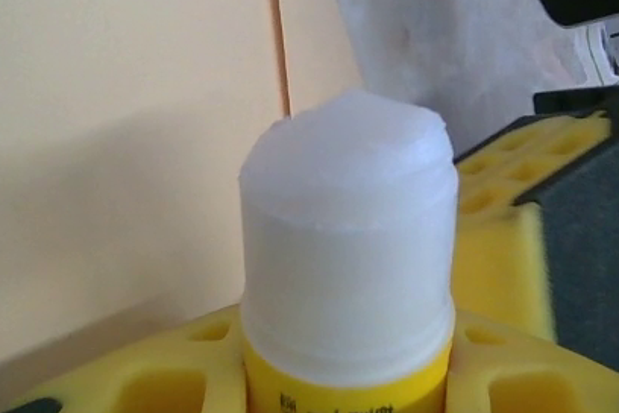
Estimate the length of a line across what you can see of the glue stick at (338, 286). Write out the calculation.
Actual size ≈ 2.1 cm
Edges: (246, 286), (448, 286)
Apparent size = 448 - 246 = 202 px
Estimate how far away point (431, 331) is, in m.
0.063
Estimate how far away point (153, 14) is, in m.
0.104
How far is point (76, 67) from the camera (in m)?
0.090
